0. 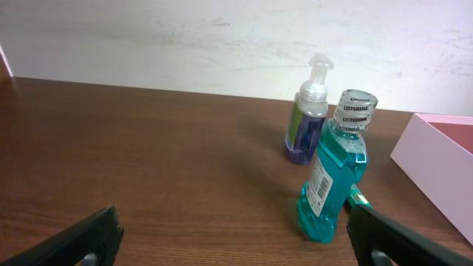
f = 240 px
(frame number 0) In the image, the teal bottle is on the right.
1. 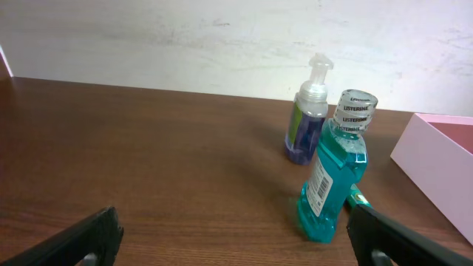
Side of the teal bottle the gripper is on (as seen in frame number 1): left
